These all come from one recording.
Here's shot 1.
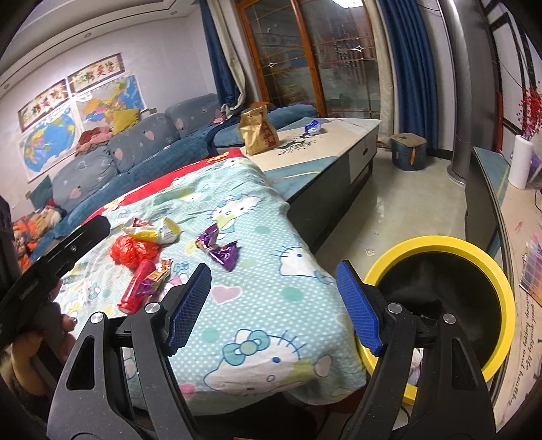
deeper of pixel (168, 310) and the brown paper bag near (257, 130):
the brown paper bag near (257, 130)
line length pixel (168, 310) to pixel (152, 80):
350 cm
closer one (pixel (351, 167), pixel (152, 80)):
pixel (351, 167)
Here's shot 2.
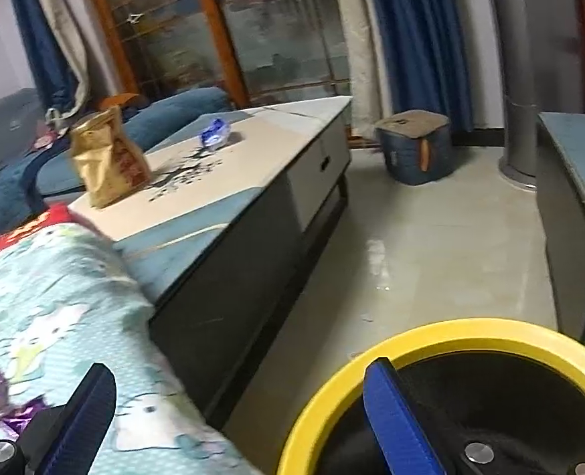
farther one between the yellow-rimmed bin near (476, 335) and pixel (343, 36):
pixel (343, 36)
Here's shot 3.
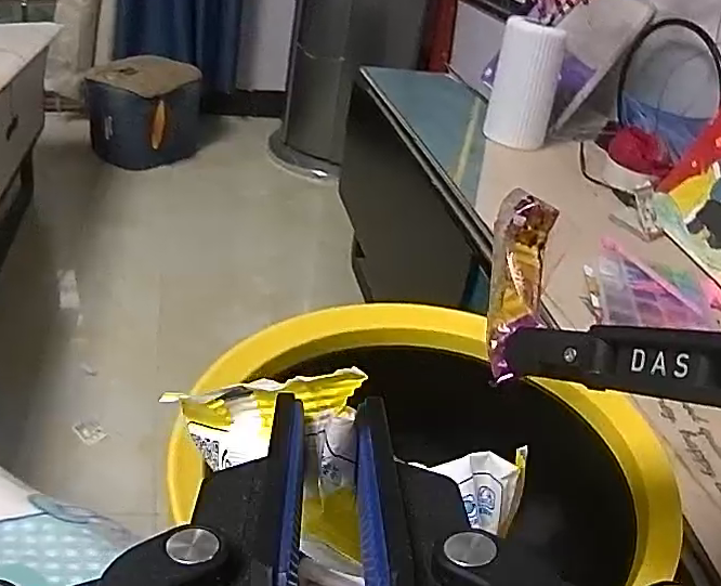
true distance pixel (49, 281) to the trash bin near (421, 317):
105 cm
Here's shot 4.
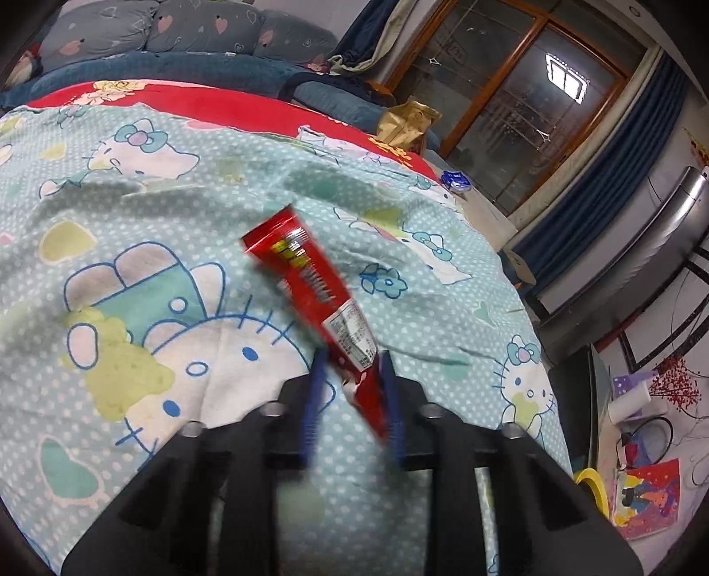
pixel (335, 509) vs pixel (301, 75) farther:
pixel (301, 75)
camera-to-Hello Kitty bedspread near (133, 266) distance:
9 cm
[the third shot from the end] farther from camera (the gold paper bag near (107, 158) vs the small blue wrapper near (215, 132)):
the small blue wrapper
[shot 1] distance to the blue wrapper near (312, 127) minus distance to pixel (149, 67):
-98 cm
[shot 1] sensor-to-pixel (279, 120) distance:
180 cm
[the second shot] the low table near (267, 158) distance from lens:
108 cm
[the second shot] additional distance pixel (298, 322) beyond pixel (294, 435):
86 cm
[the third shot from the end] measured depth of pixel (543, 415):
29 cm
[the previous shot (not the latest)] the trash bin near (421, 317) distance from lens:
44 cm
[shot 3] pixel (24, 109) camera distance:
126 cm
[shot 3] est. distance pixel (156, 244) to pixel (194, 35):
78 cm
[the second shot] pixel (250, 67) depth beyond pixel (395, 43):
69 cm
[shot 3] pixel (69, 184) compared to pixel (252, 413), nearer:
pixel (252, 413)
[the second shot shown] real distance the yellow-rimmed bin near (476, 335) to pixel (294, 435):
17 cm
